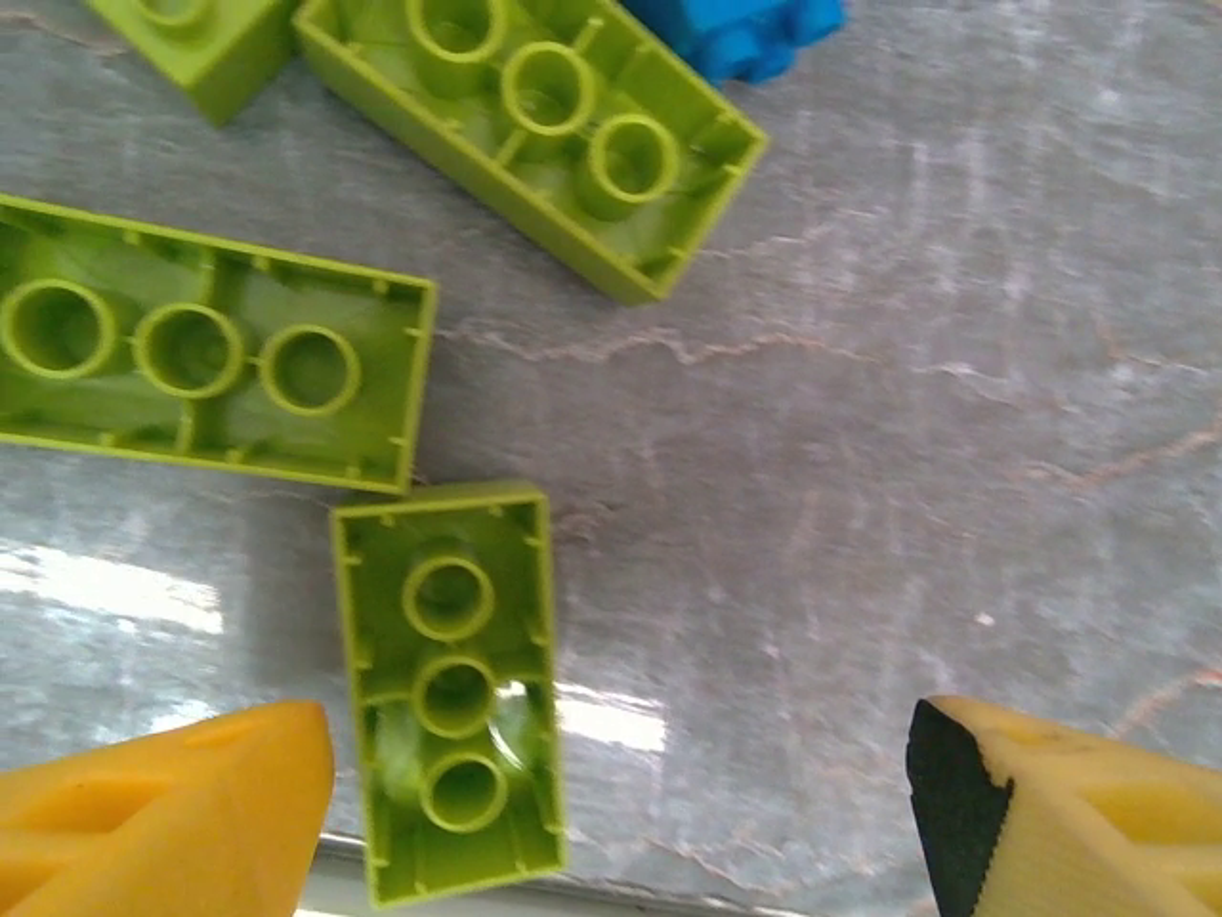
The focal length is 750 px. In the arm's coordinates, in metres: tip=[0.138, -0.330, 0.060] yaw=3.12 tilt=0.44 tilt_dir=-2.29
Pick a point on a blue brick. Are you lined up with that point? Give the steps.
Blue brick: pixel (736, 29)
Where the gripper would land: (563, 661)
Offset right in the picture ≈ 0.026 m
Offset up in the picture ≈ 0.095 m
Picture right, in the arm's axes = (cos(yaw), sin(yaw)) = (cos(3.12), sin(3.12)) = (-1.000, 0.022)
Picture up, in the arm's axes = (-sin(yaw), cos(yaw)) = (-0.022, -1.000)
Move = offset right × picture right + offset up × picture up = 0.026 × (-1.000, 0.022) + 0.095 × (-0.022, -1.000) = (-0.028, -0.094) m
New position = tip + move = (0.138, -0.330) + (-0.028, -0.094) = (0.110, -0.424) m
Distance to move = √((-0.028)² + (-0.094)²) = 0.098 m
Lined up (within 0.02 m)? 0.098 ≥ 0.02, so no
